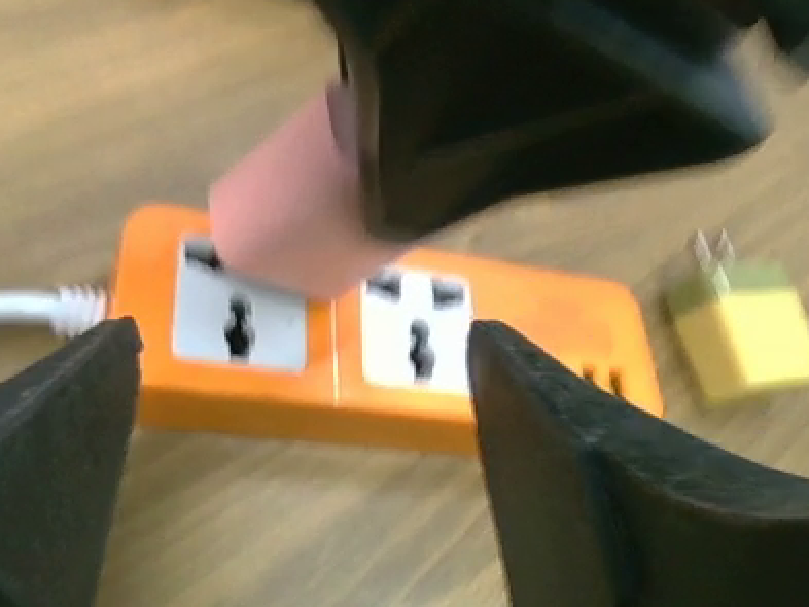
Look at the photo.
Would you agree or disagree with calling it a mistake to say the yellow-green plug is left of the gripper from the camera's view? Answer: agree
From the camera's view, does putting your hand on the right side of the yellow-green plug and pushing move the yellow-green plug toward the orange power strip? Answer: yes
